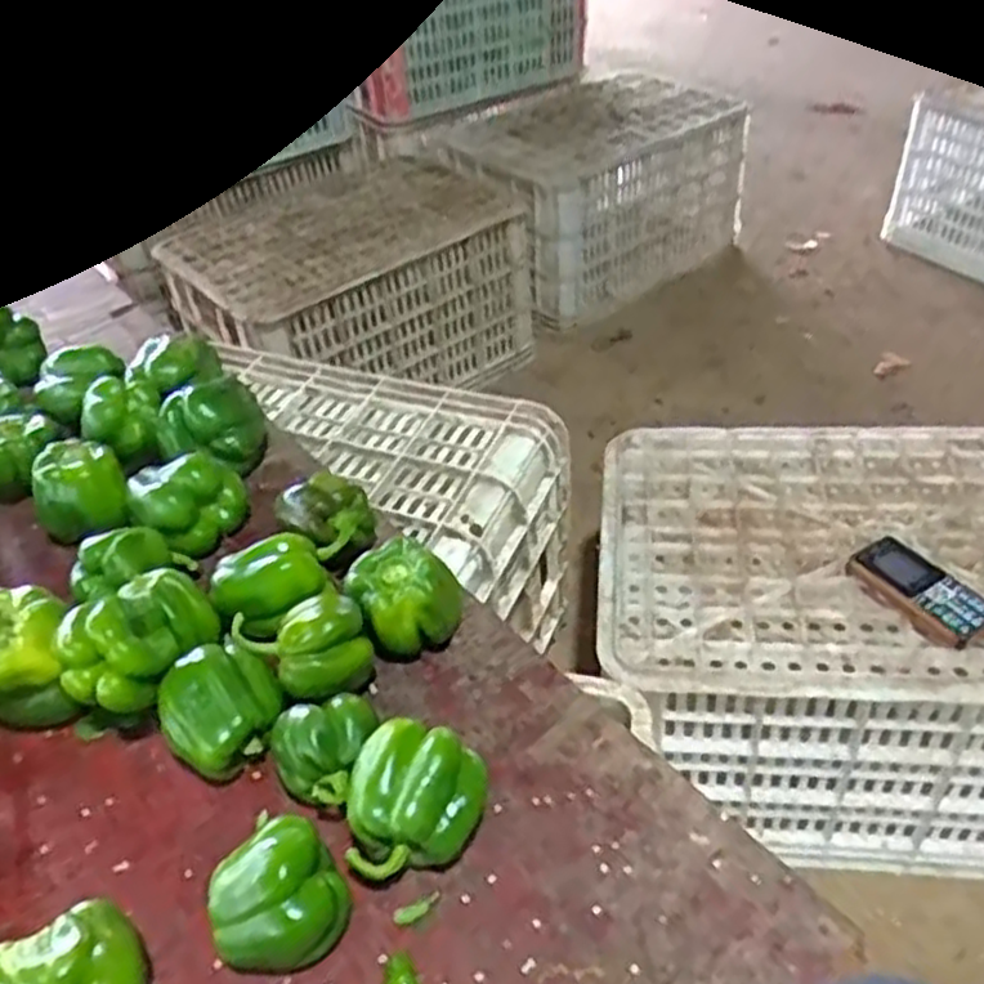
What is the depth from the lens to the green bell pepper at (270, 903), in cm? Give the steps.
Edges: (280, 814), (280, 973)
Real span parallel to the image plane ≈ 9.3 cm
Apparent span = 973 - 814 = 159 px
Focal length ≈ 900 px
Depth = focal length · real span / apparent span = 900 · 9.3 / 159 = 52.6 cm
